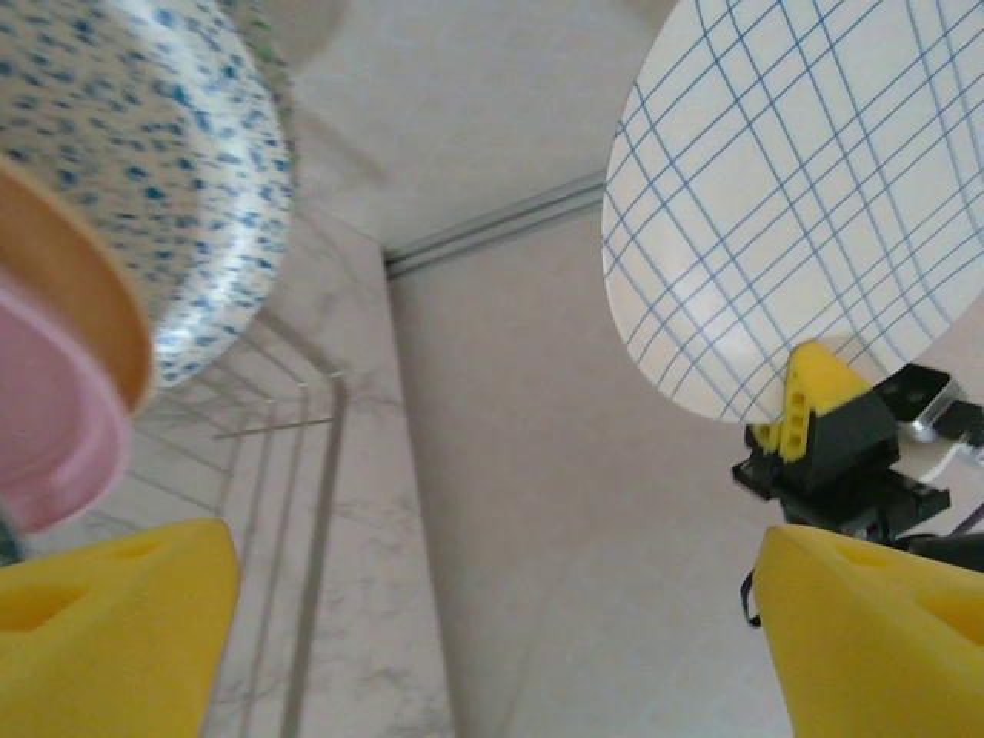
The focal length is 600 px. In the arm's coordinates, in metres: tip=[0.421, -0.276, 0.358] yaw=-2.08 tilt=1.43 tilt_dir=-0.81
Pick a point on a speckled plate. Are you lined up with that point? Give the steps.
Speckled plate: pixel (169, 168)
Spot straight below the gripper: left of the picture
Error right in the picture: about -0.019 m (as if seen from straight overhead; perspective puts the point's pixel right of the landing spot)
Error up in the picture: about 0.194 m
Picture right, in the arm's axes = (cos(yaw), sin(yaw)) = (cos(-2.08), sin(-2.08)) = (-0.487, -0.873)
Picture up, in the arm's axes = (-sin(yaw), cos(yaw)) = (0.873, -0.487)
Move = error right * picture right + error up * picture up = -0.019 * (-0.487, -0.873) + 0.194 * (0.873, -0.487) = (0.179, -0.078) m
Goal = tip + move = (0.421, -0.276) + (0.179, -0.078) = (0.600, -0.354) m
Length of the move = sqrt(0.179^2 + (-0.078)^2) = 0.195 m
Lined up (within 0.02 m)? 0.195 >= 0.02, so no
